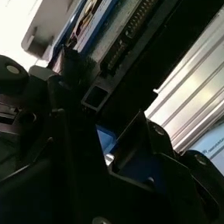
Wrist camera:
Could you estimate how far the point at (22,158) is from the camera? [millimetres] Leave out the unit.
106

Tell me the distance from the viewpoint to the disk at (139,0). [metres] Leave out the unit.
0.113

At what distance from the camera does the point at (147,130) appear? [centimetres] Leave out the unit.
12.7

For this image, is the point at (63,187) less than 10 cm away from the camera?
yes

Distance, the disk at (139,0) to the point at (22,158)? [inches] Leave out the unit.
2.8

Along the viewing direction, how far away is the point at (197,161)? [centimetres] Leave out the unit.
12.8

